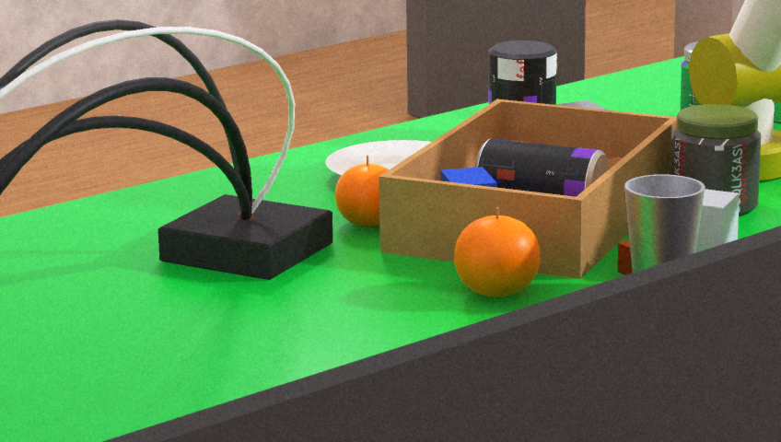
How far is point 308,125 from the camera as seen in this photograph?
470.3 cm

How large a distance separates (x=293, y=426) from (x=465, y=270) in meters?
0.722

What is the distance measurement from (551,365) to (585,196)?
0.655 metres

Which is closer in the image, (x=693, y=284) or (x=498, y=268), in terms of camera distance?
(x=693, y=284)

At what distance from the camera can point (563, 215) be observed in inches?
75.14

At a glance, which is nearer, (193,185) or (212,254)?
(212,254)

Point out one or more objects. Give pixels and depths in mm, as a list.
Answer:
- jar (719, 150): 2051 mm

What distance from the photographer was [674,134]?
2086 mm

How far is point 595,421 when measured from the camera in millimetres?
1303

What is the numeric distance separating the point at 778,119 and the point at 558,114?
0.332 meters

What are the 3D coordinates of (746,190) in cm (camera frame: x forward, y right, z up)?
(207.2, 34.9, 3.0)

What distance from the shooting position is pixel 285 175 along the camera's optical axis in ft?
7.352

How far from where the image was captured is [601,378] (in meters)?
1.298

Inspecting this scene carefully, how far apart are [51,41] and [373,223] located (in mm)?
434

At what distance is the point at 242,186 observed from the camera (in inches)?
76.07

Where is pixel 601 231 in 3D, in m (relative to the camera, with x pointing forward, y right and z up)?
(1.962, 0.196, -0.010)

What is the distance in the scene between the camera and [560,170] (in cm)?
205.7

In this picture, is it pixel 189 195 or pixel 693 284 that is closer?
pixel 693 284
